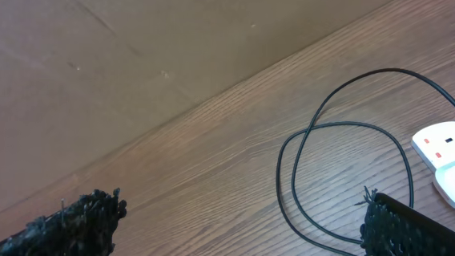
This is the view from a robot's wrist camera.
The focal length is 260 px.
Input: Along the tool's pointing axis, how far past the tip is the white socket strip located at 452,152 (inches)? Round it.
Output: around 8 inches
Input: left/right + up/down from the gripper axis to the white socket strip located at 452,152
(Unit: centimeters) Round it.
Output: 27 centimeters to the right, 12 centimeters down
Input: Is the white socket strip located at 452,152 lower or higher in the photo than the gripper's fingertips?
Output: higher
